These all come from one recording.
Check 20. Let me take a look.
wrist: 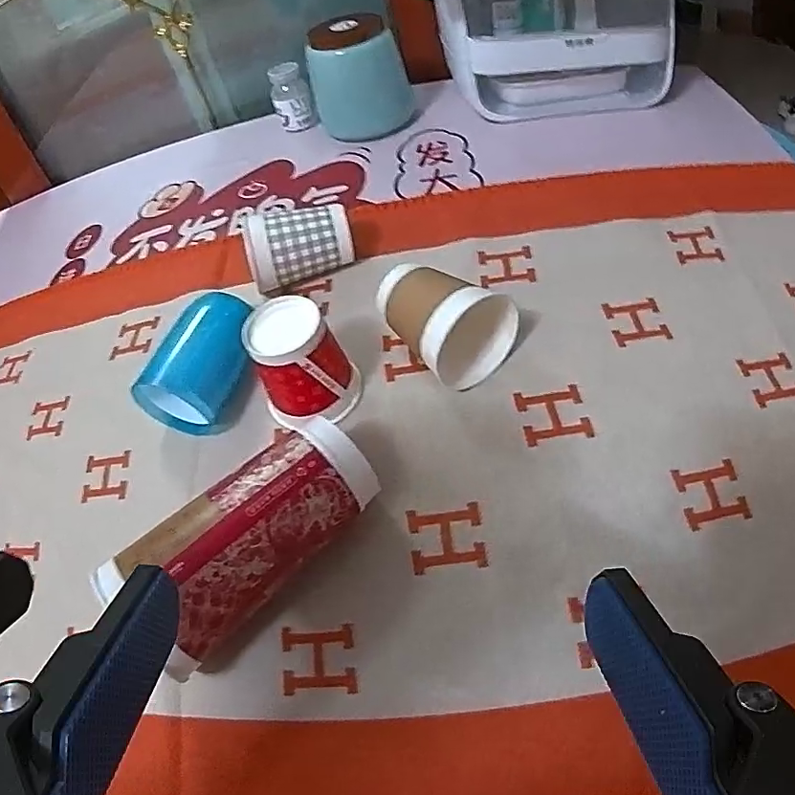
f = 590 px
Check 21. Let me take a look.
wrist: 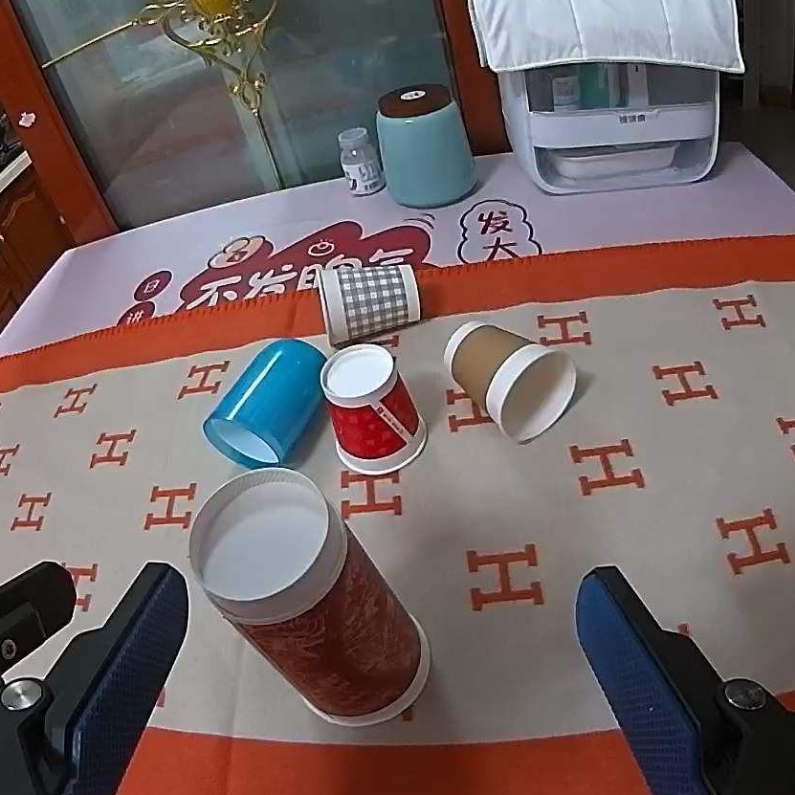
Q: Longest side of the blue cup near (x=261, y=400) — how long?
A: Around 0.121 meters, longest side.
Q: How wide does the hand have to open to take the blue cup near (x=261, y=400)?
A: The blue cup near (x=261, y=400): about 0.071 meters.
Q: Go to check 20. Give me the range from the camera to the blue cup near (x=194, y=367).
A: Around 0.421 meters.
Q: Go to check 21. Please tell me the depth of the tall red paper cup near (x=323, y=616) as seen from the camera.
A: Close to 0.235 meters.
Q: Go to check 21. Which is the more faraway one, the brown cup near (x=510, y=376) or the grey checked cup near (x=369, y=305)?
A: It would be the grey checked cup.
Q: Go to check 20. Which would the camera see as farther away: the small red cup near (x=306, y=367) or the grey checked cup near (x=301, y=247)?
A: That would be the grey checked cup.
